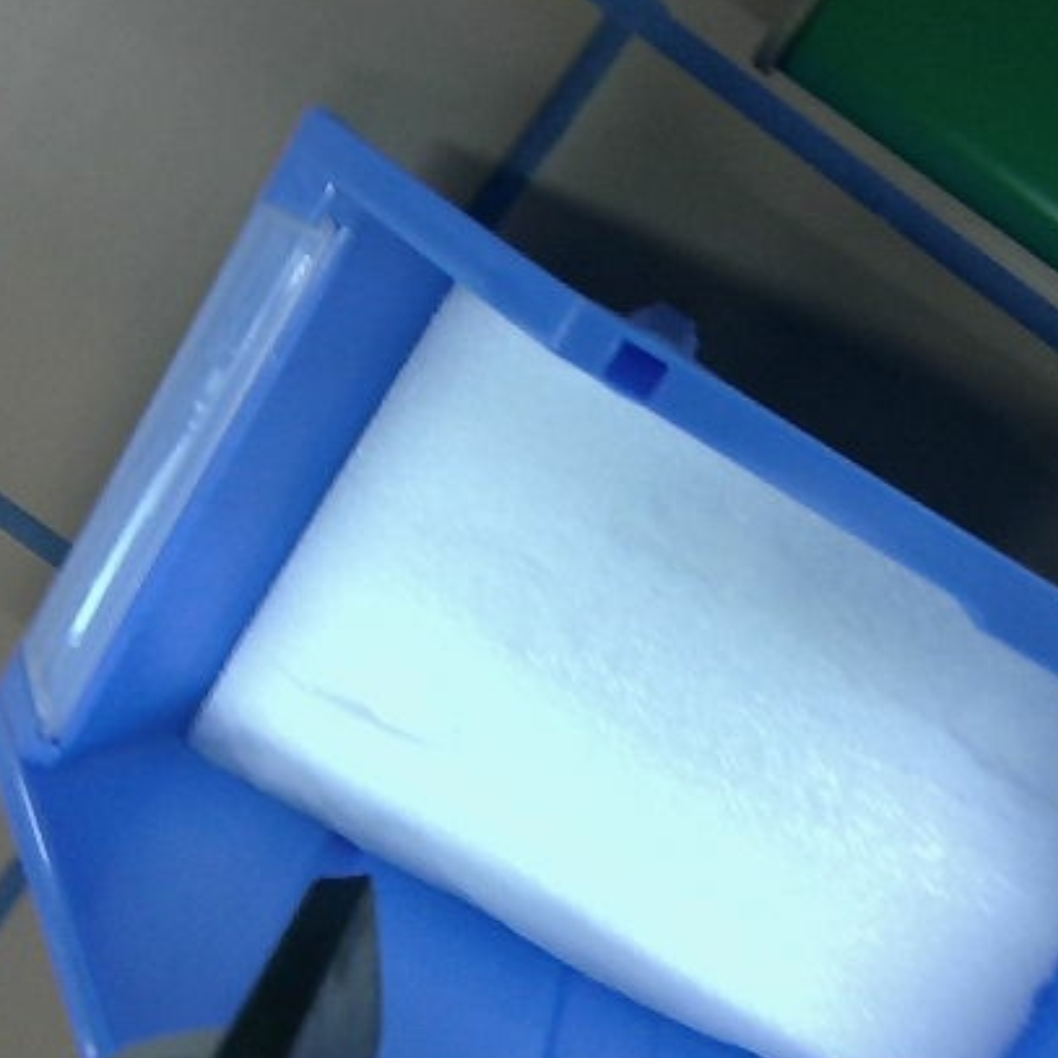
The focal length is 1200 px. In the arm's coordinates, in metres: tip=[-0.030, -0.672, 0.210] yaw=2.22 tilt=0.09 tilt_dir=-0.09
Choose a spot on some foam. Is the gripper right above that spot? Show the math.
Foam: pixel (557, 658)
Going straight down, the gripper lands at: (724, 558)
Gap right in the image: about -0.048 m
Gap up in the image: about -0.030 m
Image right, in the arm's axes = (cos(yaw), sin(yaw)) = (cos(2.22), sin(2.22)) = (-0.605, 0.797)
Image up, in the arm's axes = (-sin(yaw), cos(yaw)) = (-0.797, -0.605)
Move = gap right * image right + gap up * image up = -0.048 * (-0.605, 0.797) + (-0.030) * (-0.797, -0.605) = (0.053, -0.020) m
Goal = tip + move = (-0.030, -0.672) + (0.053, -0.020) = (0.023, -0.692) m
Distance to move = sqrt(0.053^2 + (-0.020)^2) = 0.057 m
Lined up (within 0.02 m)? 0.057 >= 0.02, so no
